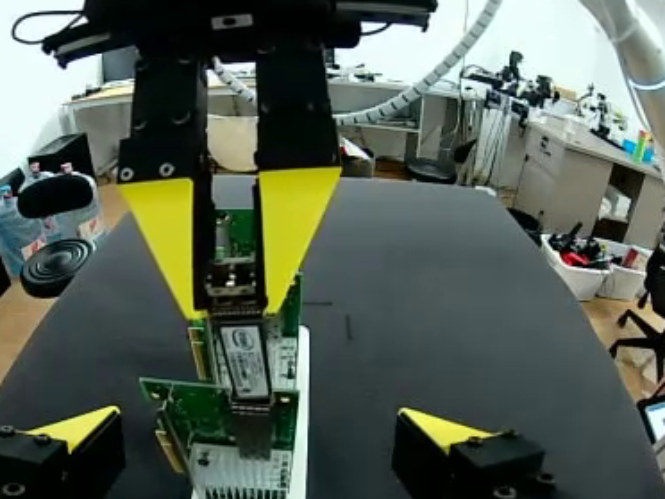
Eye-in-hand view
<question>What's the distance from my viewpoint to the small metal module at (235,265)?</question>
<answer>10.8 centimeters</answer>
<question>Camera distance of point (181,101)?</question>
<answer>10.7 centimeters</answer>
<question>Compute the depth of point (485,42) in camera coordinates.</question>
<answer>259.5 centimeters</answer>
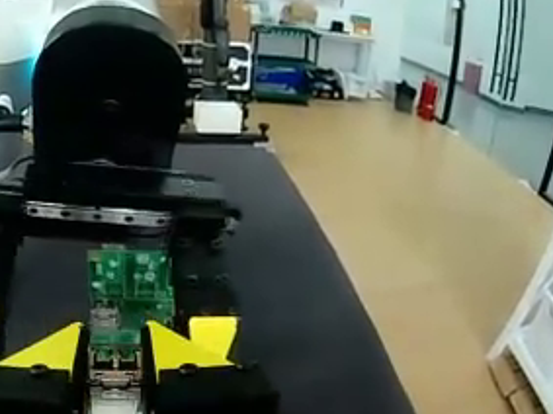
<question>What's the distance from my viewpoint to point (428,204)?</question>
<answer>248.0 centimeters</answer>
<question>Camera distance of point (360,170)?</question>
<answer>277.4 centimeters</answer>
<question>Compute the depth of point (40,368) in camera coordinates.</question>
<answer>7.5 centimeters</answer>
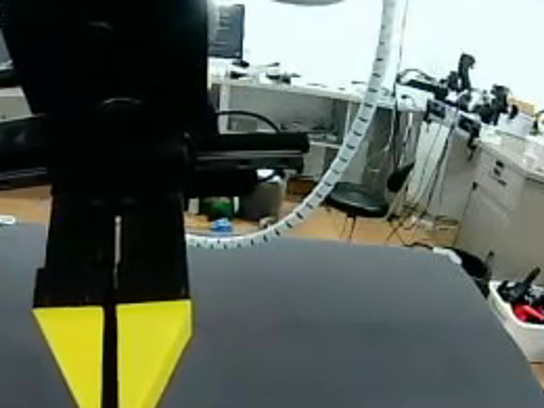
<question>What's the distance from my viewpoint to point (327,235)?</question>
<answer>248.7 centimeters</answer>
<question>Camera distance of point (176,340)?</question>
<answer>11.2 centimeters</answer>
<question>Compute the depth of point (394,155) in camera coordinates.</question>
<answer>253.4 centimeters</answer>
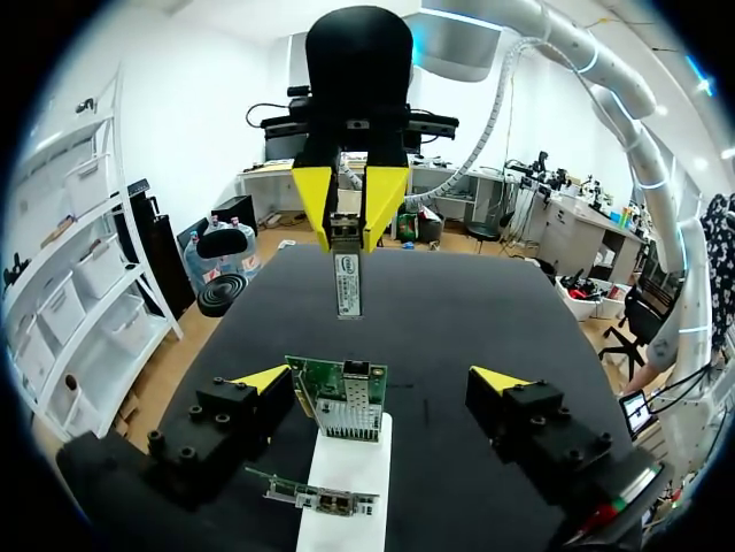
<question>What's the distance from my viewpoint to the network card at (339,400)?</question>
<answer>15.9 centimeters</answer>
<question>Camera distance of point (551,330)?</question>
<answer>35.6 centimeters</answer>
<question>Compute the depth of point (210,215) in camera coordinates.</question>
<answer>194.4 centimeters</answer>
